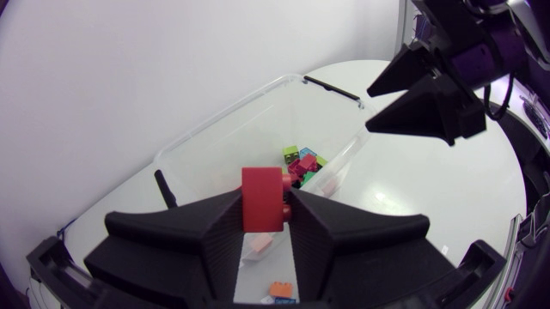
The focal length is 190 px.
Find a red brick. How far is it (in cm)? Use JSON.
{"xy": [261, 199], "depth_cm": 9.2}
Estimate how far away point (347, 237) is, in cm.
3.9
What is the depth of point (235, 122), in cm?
31.0
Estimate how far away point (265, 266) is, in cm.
27.8
